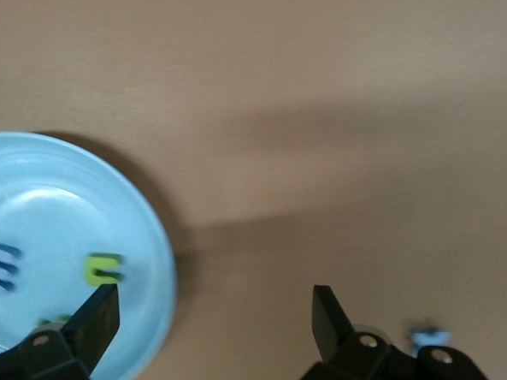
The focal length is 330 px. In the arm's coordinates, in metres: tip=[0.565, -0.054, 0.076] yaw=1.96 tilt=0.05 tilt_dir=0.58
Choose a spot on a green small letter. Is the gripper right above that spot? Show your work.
Green small letter: at (104, 269)
Going straight down, the gripper lands at: (221, 247)
Error right in the picture ≈ -0.084 m
Error up in the picture ≈ -0.012 m
Picture right, in the arm's axes = (cos(yaw), sin(yaw)) = (cos(1.96), sin(1.96)) = (-0.379, 0.925)
Picture up, in the arm's axes = (-sin(yaw), cos(yaw)) = (-0.925, -0.379)
Move = error right · picture right + error up · picture up = -0.084 · (-0.379, 0.925) + (-0.012) · (-0.925, -0.379) = (0.043, -0.073) m
Target = tip + move = (0.565, -0.054) + (0.043, -0.073) = (0.608, -0.127) m
Length of the move = √(0.043² + (-0.073)²) = 0.085 m
Lined up (within 0.02 m)? 0.085 ≥ 0.02, so no
